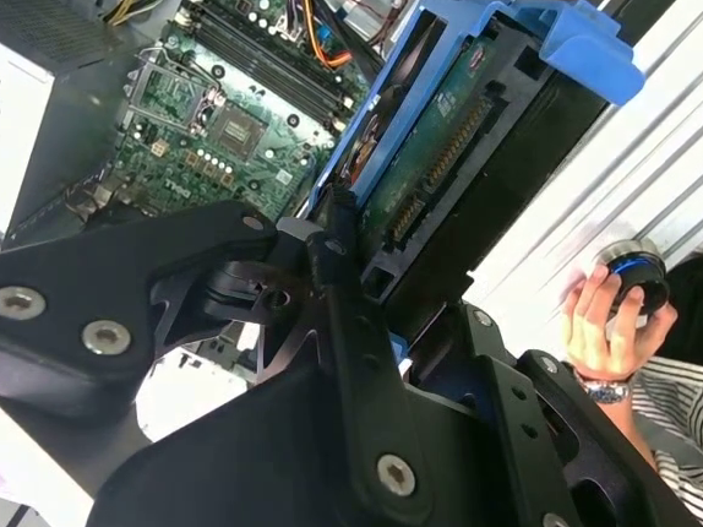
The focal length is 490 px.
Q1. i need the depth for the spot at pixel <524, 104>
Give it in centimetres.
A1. It's roughly 9.9 cm from the lens.

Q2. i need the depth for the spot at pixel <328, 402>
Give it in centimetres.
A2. It's roughly 7.4 cm from the lens.

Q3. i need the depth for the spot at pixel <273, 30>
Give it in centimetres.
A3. It's roughly 38.3 cm from the lens.

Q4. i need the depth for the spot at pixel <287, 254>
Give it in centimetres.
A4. It's roughly 11.5 cm from the lens.

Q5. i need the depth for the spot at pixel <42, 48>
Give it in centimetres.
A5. It's roughly 29.9 cm from the lens.

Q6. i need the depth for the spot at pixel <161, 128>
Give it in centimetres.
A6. It's roughly 44.1 cm from the lens.

